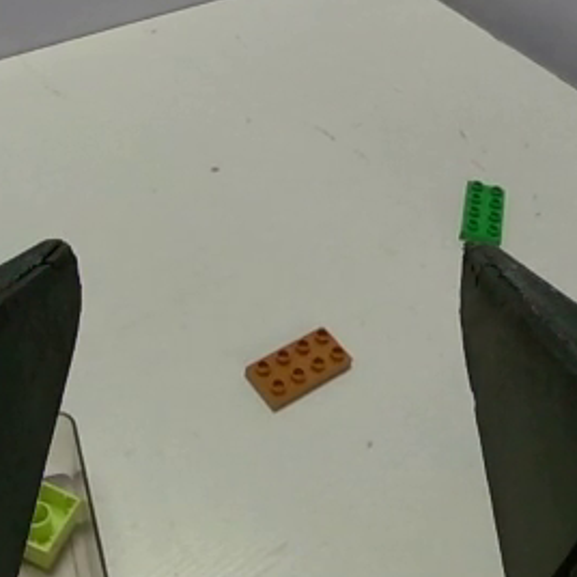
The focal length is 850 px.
### If the picture were reflected across its vertical centre line, is the small green brick at (x=61, y=513) then to the right or left of the orange lego at (x=315, y=358)?
right

### If a marble started at the small green brick at (x=61, y=513) and rolled straight toward the right edge of the photo, would it cross the photo's centre line?
yes

